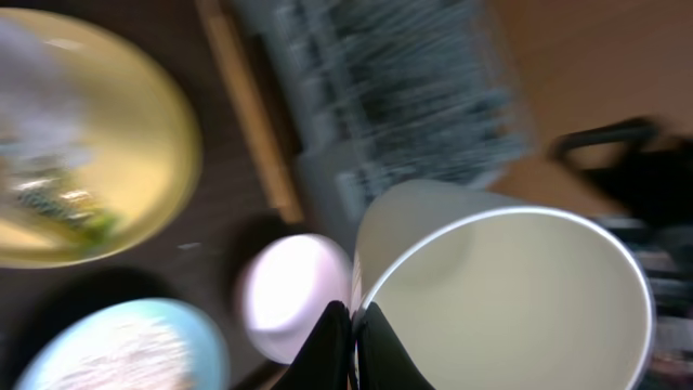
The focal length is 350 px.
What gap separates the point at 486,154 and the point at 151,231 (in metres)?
0.653

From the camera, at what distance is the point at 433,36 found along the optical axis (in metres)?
0.659

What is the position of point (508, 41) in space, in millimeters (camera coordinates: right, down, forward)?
(356, -344, 783)

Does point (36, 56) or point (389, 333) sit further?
point (36, 56)

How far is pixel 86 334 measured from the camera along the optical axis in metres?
0.246

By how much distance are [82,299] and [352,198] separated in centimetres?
25.2

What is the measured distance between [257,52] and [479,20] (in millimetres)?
496

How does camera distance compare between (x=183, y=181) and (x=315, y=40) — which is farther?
(x=315, y=40)

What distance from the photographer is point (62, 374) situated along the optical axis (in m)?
0.236

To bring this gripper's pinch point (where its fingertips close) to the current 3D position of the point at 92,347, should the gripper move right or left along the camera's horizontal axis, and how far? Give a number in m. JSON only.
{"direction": "left", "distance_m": 0.183}

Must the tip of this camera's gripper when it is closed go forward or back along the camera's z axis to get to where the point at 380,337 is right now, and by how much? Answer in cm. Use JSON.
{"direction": "back", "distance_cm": 2.5}

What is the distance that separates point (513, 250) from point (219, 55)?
13.76 inches

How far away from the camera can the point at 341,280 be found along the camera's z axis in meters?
0.377

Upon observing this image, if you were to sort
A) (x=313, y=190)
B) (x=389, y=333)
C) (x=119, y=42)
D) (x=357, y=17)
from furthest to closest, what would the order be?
(x=357, y=17) > (x=313, y=190) > (x=119, y=42) > (x=389, y=333)

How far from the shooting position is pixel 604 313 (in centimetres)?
11.7

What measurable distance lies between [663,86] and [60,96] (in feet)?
2.964

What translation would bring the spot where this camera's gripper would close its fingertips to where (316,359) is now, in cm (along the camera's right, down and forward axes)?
(-0.5, -0.3, -3.0)

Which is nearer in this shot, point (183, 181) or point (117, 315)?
point (117, 315)

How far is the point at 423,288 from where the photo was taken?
161mm

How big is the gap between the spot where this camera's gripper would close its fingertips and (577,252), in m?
0.086

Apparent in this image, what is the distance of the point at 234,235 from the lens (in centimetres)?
34.8

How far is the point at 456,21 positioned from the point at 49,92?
684 millimetres

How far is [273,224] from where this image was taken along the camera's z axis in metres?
0.381

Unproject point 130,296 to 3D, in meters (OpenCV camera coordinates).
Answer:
(-0.174, 0.080, 0.277)

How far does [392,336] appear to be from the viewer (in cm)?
7.3

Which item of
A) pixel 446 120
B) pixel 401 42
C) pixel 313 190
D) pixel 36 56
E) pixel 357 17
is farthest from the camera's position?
pixel 446 120

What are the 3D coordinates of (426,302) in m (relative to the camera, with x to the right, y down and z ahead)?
(0.034, 0.048, 0.158)
